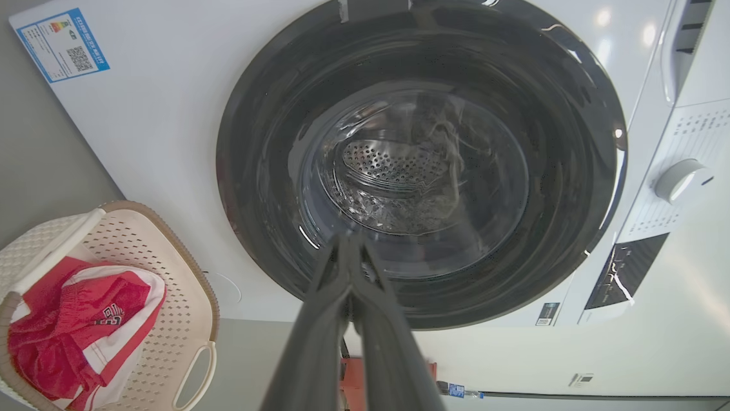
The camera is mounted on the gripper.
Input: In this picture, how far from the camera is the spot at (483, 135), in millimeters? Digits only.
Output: 391
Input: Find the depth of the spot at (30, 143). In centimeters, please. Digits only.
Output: 38.4
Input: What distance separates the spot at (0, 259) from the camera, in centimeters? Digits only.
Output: 31.7
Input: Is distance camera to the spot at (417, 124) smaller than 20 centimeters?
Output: nope
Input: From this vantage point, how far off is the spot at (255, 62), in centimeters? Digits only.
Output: 33.0
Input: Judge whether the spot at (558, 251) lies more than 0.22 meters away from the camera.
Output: yep
